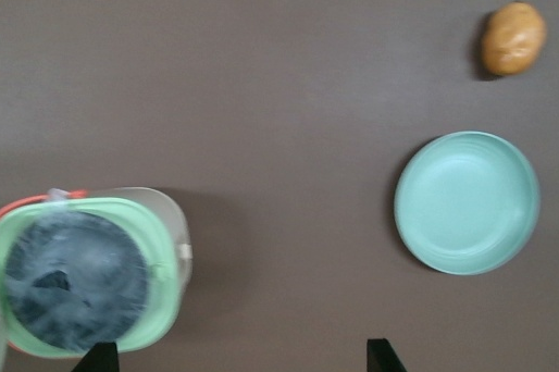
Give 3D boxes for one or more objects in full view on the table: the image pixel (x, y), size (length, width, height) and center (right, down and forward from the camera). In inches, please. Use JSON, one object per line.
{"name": "brown potato", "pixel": [513, 38], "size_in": [3.5, 2.6, 2.1], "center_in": [11.7, -7.4, 21.6]}
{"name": "light blue plate", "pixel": [467, 203], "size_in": [7.7, 7.6, 0.9], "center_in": [10.1, 1.0, 23.1]}

